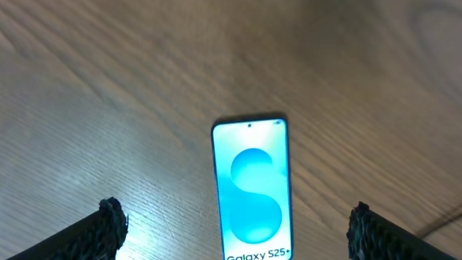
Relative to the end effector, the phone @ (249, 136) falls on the right.
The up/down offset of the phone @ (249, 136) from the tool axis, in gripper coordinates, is 0.041 metres down.
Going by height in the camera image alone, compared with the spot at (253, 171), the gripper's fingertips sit lower.
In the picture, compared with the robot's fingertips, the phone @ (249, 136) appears higher.
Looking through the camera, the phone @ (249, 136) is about 0.249 metres away.
